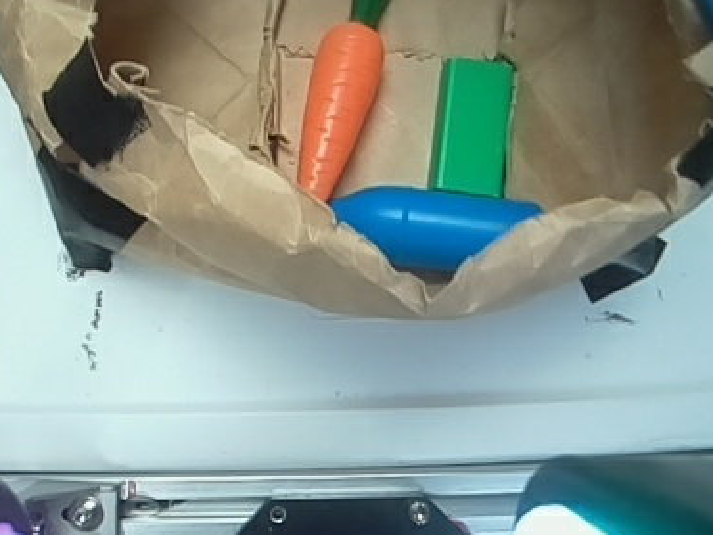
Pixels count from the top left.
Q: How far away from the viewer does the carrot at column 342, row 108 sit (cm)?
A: 27.1cm
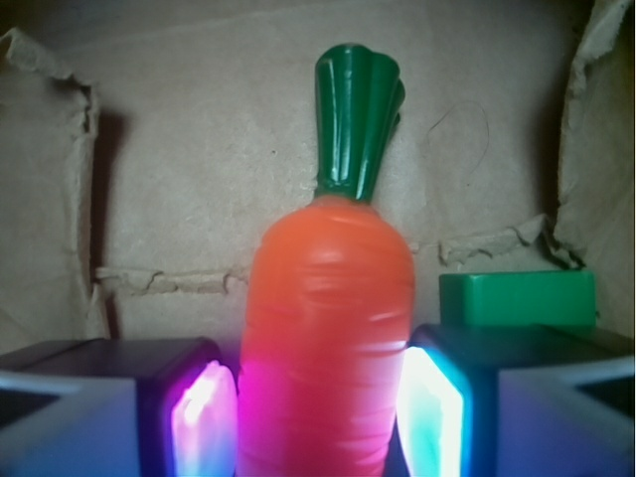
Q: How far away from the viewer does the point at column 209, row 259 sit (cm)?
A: 6.7cm
